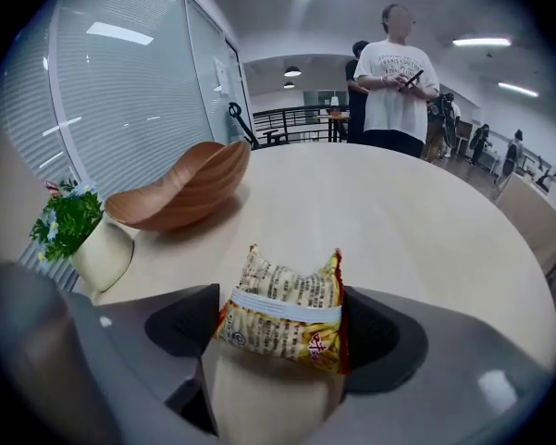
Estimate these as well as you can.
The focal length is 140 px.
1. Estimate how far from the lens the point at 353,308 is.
6.1 centimetres
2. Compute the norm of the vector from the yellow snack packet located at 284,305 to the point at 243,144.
16.6 centimetres
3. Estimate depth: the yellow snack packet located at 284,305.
5.9 centimetres
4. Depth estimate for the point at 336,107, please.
213.6 centimetres
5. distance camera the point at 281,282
6.6 centimetres
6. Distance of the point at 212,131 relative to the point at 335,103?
245.0 centimetres
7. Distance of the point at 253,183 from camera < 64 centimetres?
Yes
